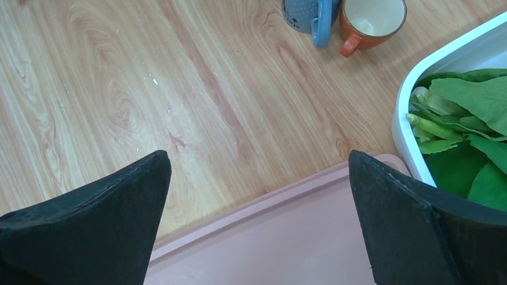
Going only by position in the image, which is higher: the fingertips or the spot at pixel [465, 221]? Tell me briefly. In the image, the fingertips appear higher than the spot at pixel [465, 221].
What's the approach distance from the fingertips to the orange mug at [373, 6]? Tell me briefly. The orange mug at [373, 6]: 21.0 centimeters.
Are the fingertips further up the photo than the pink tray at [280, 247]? Yes.
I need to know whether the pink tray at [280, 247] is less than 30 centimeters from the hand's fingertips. yes
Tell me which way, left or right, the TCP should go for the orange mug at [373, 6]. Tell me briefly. Right!
